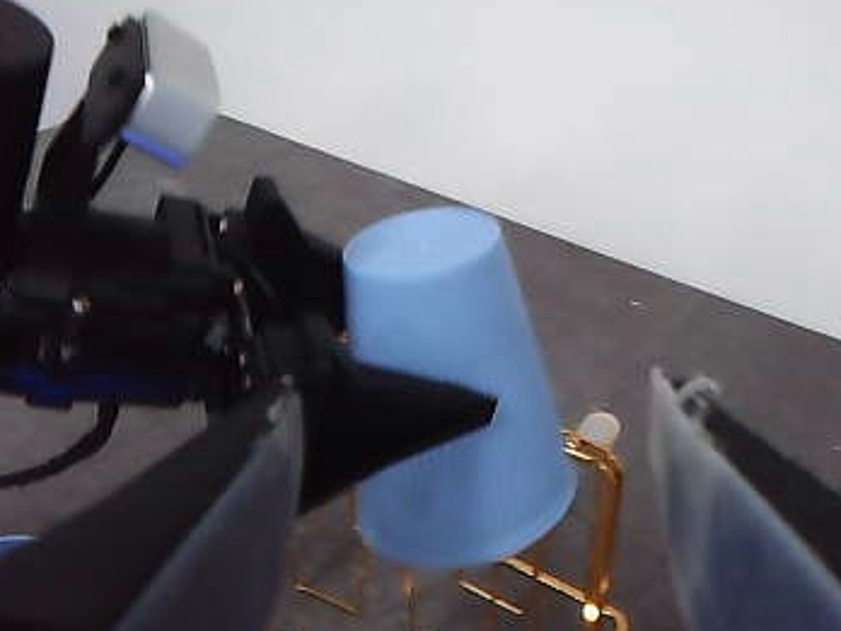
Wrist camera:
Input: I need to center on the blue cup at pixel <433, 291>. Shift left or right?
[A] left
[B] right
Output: A
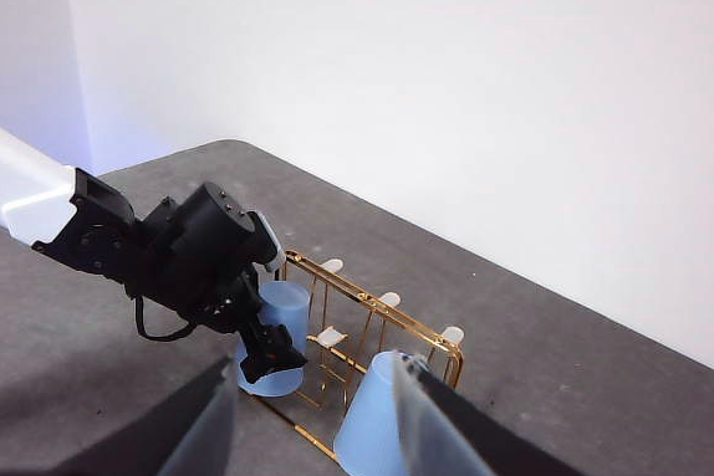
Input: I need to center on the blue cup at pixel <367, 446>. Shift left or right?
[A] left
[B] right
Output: B
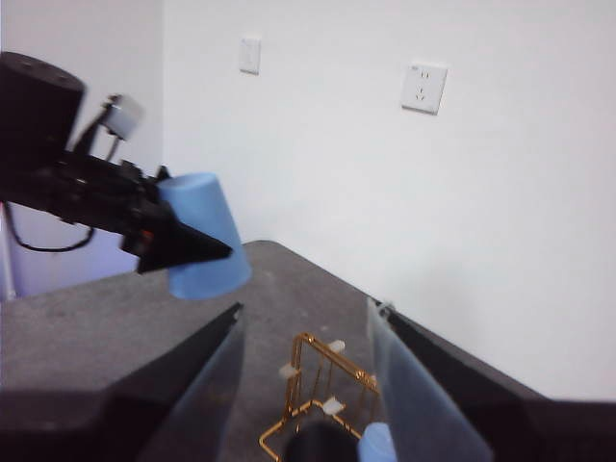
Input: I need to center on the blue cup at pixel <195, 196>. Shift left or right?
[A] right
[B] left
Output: B
